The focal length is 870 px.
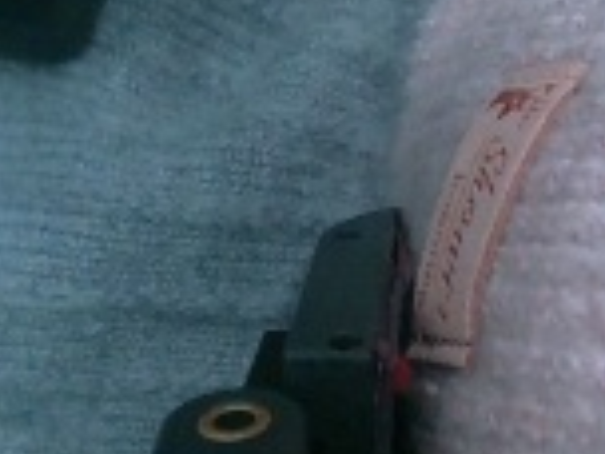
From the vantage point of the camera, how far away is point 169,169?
14.3 centimetres

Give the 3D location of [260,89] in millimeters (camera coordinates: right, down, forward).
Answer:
(-6, -22, 145)

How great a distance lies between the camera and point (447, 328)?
0.088 metres

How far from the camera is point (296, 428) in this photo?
7.1 centimetres

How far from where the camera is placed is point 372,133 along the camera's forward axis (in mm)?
136

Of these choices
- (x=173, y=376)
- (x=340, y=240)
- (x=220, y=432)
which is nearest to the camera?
(x=220, y=432)

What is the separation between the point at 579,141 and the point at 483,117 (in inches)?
0.48

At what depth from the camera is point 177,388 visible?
134 mm

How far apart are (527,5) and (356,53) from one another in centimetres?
3.9

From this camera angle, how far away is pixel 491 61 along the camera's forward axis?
10.7 centimetres

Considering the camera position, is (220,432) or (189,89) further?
(189,89)

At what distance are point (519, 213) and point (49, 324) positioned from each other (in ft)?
0.249

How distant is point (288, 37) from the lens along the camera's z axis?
15.0cm

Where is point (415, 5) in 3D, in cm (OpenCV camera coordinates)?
(1.9, -3.7, 14.4)

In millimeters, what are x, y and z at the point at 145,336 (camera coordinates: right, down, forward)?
(-23, 17, 136)

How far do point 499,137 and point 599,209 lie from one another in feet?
0.048

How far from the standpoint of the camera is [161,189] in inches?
5.61

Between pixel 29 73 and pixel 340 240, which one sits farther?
pixel 29 73

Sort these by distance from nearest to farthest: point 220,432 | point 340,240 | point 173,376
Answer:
point 220,432 → point 340,240 → point 173,376

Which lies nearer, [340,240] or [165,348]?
[340,240]

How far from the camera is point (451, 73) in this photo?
0.116 m

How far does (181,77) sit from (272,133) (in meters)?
0.020
